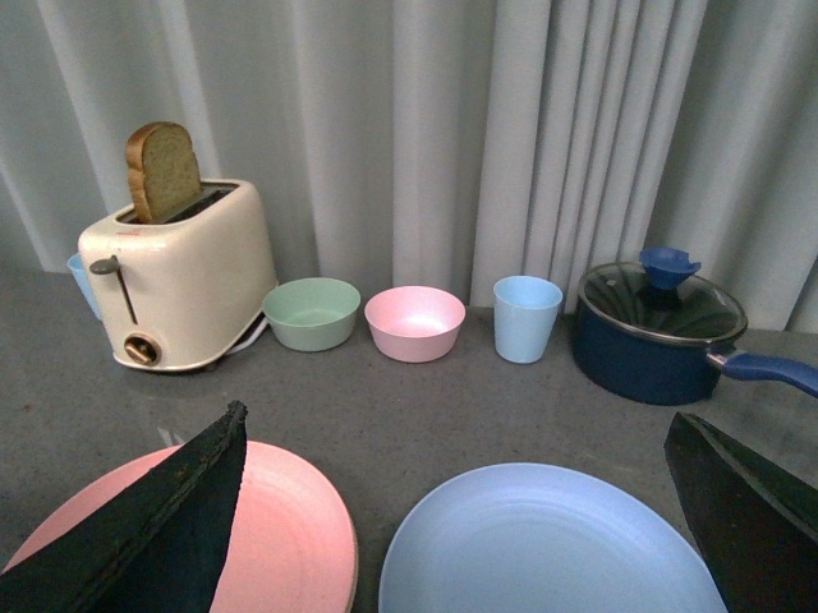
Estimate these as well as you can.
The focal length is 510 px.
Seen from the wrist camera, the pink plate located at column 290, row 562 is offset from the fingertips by 92 millimeters to the left.
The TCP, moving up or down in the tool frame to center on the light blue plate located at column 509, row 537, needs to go 270 millimeters down.
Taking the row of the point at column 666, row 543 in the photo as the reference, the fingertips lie above it.
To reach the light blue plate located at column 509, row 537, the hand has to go right.
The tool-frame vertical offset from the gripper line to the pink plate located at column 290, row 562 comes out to 262 millimeters down.
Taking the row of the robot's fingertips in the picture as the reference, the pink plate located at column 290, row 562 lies below it.
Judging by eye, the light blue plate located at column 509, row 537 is 384 millimeters from the camera.
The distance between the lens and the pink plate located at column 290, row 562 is 357 millimeters.
